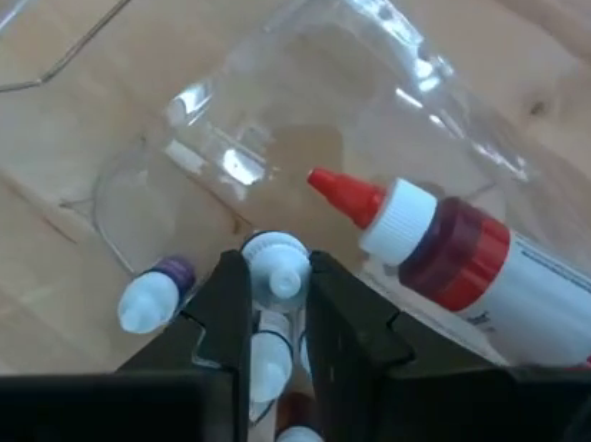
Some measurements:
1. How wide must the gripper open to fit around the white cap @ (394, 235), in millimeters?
It measures about 15 mm.
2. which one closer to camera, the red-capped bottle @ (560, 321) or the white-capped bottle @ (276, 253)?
The white-capped bottle.
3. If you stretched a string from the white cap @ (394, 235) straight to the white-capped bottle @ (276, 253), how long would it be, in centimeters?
Close to 6.1 cm.
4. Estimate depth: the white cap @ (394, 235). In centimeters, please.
14.7 cm from the camera.
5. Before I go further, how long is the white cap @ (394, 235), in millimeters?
Roughly 26 mm.
